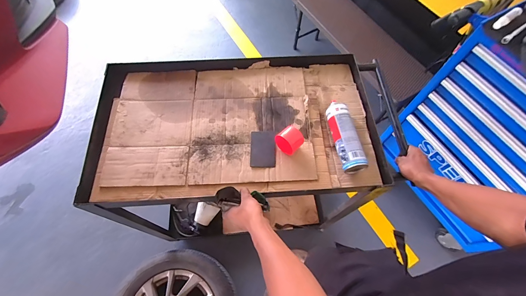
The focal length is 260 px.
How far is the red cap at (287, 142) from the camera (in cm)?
72.5
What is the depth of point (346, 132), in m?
0.711
